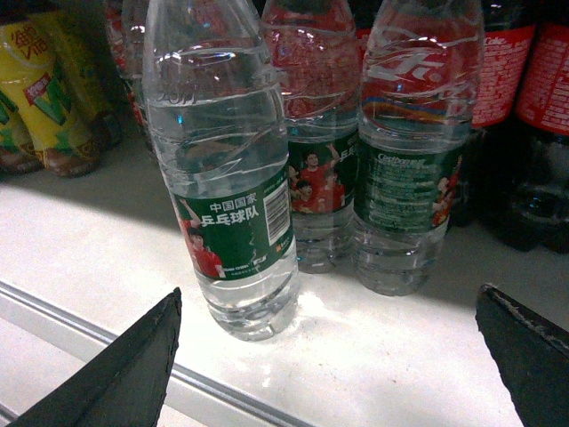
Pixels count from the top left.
Q1. Which is closer: the spot at [363, 400], the spot at [228, 334]?
A1. That's the spot at [363, 400].

Q2. For the log: distance between the spot at [512, 286] and the spot at [332, 261]? In mm, please.
A2. Straight line: 134 millimeters.

Q3. Tell me how far into the scene the spot at [380, 189] sits, measured from the camera. In mm, please.
A3. I'd estimate 212 millimeters.

Q4. What's the spatial distance between the spot at [380, 189] and the spot at [228, 334]? In mm, please.
A4. They're about 141 millimeters apart.

Q5. Roughly how far is the spot at [363, 400] from the spot at [108, 142] in the actual scene? In mm, please.
A5. Roughly 451 millimeters in a straight line.

Q6. How far off is the spot at [164, 17] from whoever took this picture? In mm, please.
A6. Depth: 136 millimeters.

Q7. How far away does the spot at [108, 142] sit from the point where this was shot? In mm, please.
A7. The spot at [108, 142] sits about 478 millimeters away.

Q8. distance camera the spot at [332, 261]
In mm, please.
A8. It's 276 millimeters away.

